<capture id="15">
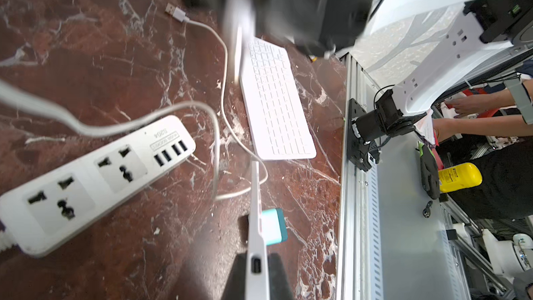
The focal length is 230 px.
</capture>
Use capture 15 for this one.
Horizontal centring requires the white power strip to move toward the right.
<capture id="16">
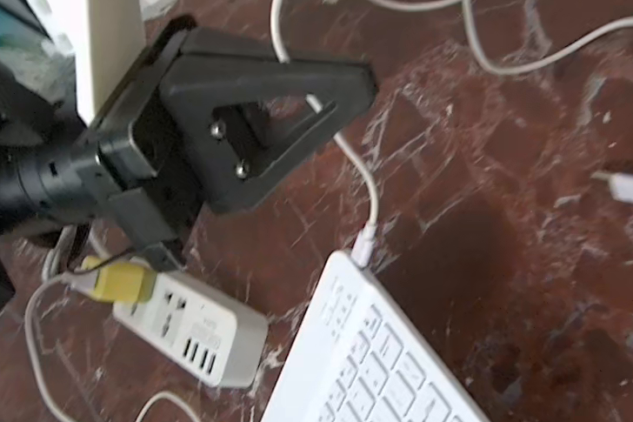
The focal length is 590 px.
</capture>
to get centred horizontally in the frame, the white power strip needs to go right.
